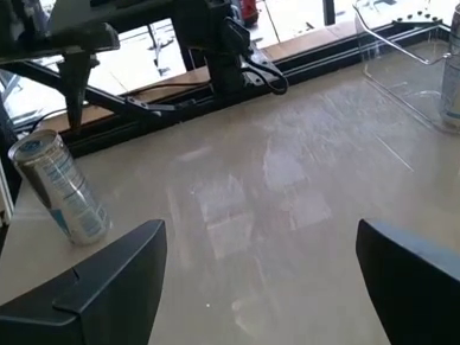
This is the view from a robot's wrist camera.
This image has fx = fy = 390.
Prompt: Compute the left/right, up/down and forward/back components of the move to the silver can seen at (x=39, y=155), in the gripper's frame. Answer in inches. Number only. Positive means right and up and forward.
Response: [-7.9, -2.6, 10.5]

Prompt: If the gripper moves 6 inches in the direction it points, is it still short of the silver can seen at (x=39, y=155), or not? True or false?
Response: true

